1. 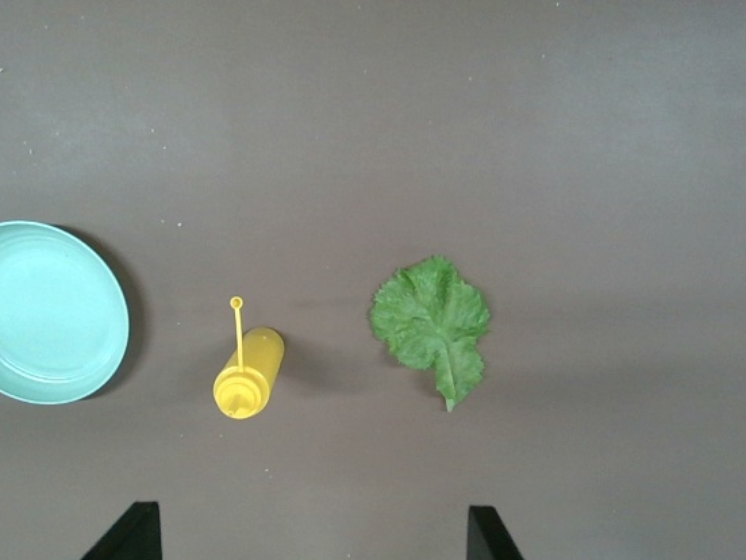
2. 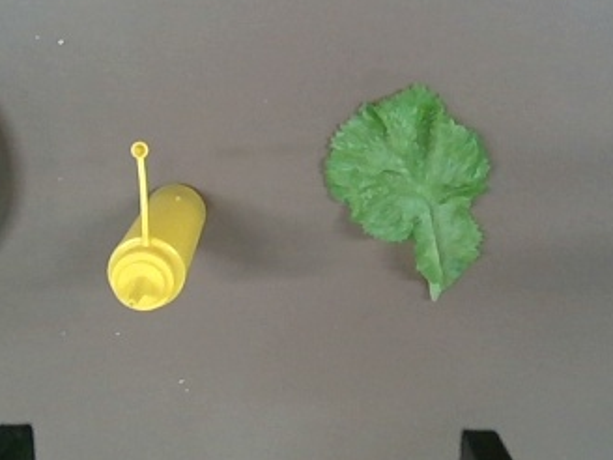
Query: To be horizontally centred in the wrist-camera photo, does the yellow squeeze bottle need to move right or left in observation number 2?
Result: right
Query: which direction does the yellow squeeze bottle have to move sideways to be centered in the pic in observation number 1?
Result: right
